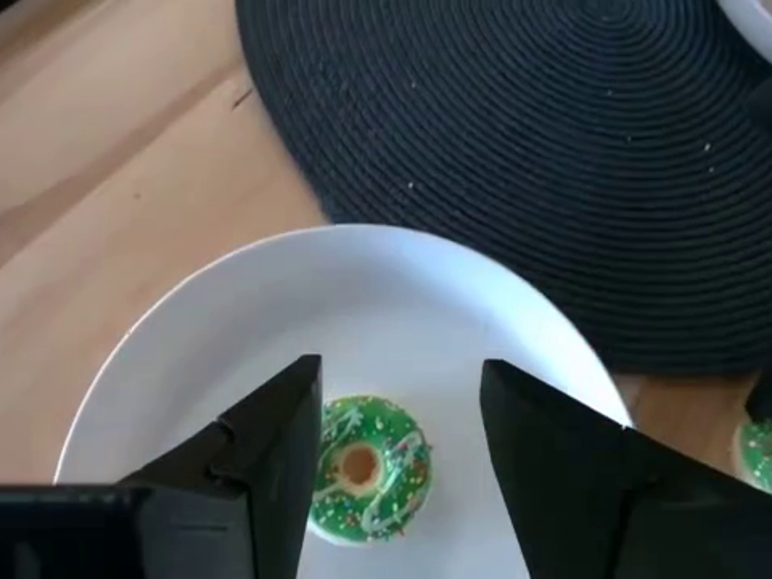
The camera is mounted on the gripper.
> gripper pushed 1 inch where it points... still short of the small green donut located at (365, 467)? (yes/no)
yes
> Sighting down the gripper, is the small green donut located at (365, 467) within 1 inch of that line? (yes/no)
no
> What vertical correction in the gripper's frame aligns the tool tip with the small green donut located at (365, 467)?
down by 5.8 cm
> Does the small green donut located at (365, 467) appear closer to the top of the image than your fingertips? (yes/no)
no
